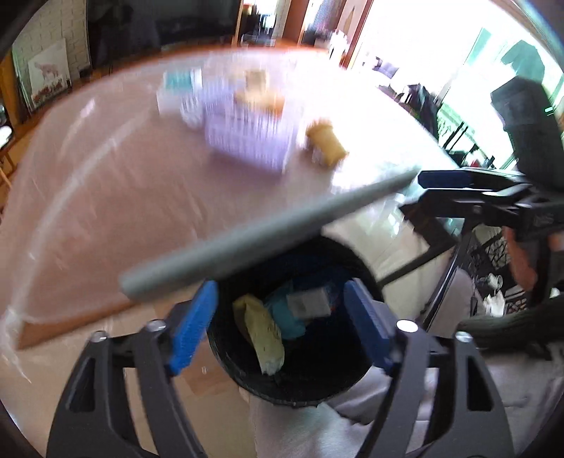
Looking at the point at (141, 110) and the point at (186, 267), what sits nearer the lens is the point at (186, 267).
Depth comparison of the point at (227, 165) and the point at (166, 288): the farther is the point at (227, 165).
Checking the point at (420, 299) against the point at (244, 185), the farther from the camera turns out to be the point at (420, 299).
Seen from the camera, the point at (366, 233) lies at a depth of 1222 mm.
